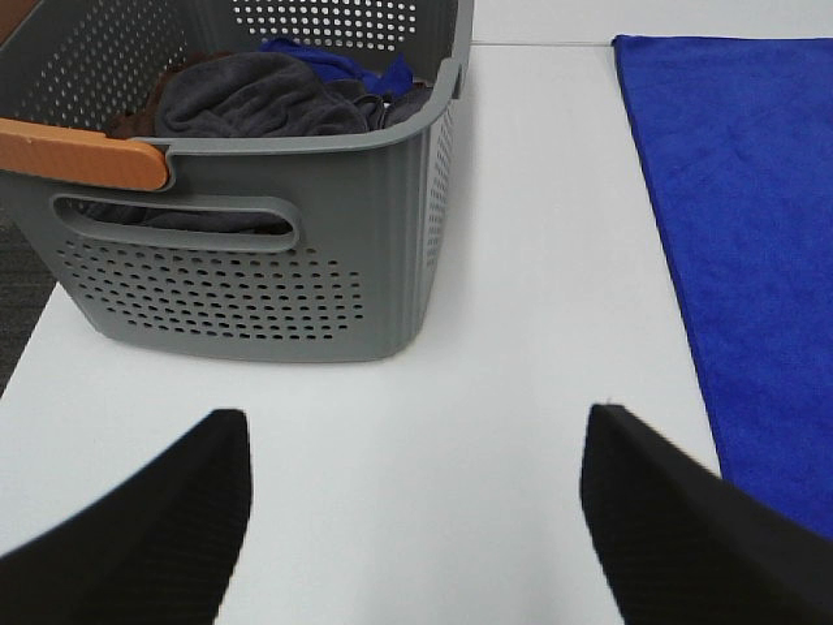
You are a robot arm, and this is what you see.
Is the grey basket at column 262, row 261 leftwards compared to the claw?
Yes

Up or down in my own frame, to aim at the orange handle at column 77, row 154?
Up

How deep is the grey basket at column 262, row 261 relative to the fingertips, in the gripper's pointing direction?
0.217 meters

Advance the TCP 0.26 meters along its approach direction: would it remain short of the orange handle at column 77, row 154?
No

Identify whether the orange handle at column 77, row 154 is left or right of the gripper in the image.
Left

